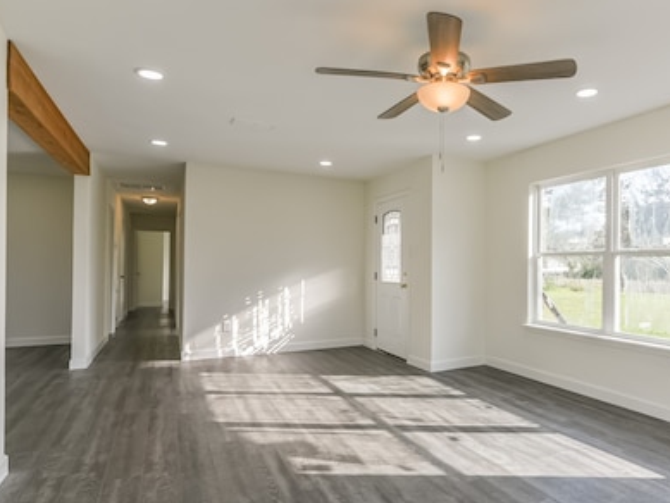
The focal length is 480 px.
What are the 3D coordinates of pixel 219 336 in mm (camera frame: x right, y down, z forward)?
(-1441, 1126, 6653)

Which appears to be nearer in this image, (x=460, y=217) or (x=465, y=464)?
(x=465, y=464)

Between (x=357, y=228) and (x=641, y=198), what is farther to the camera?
(x=357, y=228)

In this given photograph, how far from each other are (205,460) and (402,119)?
302cm

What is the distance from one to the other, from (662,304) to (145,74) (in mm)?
4301

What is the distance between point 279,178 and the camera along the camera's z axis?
6999mm

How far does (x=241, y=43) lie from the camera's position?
2981 millimetres

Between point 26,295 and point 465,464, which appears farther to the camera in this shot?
point 26,295

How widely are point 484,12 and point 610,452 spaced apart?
9.22 ft

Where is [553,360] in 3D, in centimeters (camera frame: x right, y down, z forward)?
(226, 113, 463)

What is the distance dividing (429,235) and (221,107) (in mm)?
2611

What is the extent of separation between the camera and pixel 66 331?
8076 mm

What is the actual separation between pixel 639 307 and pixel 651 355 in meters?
0.47

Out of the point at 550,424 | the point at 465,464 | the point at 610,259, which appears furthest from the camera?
the point at 610,259

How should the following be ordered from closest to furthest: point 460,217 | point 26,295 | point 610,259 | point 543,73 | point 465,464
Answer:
1. point 543,73
2. point 465,464
3. point 610,259
4. point 460,217
5. point 26,295

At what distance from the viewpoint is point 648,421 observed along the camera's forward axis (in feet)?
11.3

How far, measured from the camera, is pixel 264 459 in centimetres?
318

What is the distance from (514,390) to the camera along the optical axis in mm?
4528

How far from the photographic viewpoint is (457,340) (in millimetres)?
5613

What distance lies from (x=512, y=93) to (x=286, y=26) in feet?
5.59

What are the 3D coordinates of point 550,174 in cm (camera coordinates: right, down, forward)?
(224, -80, 473)

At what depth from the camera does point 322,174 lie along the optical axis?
703 centimetres

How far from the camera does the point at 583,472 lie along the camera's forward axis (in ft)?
8.70
